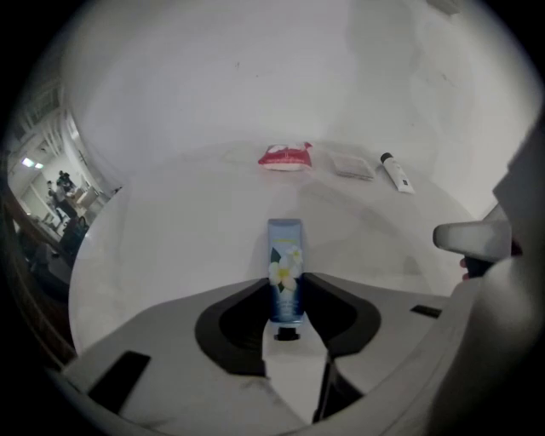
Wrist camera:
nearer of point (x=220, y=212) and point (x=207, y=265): point (x=207, y=265)
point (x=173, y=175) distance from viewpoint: 19.9 cm
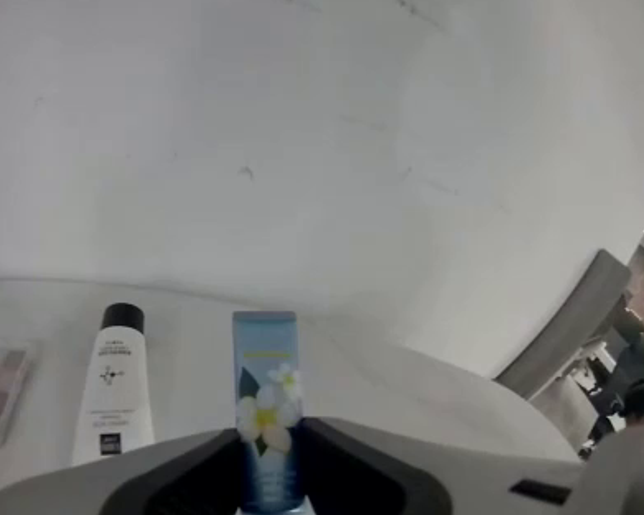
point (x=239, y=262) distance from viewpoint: 22.3 cm
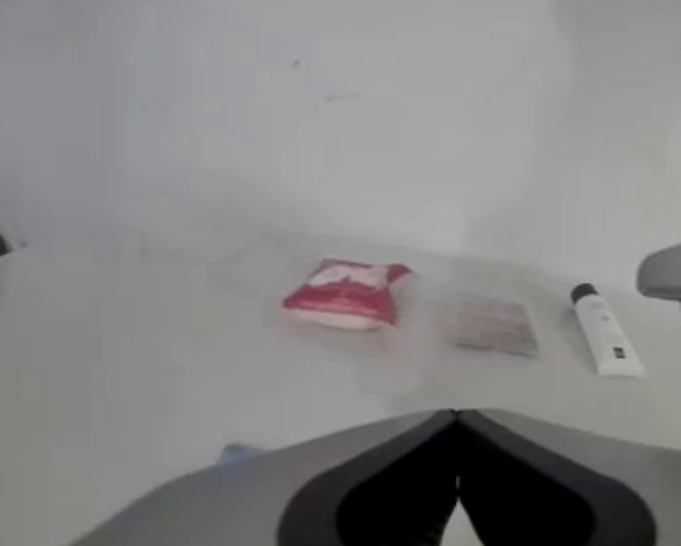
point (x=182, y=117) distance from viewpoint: 44.8 cm
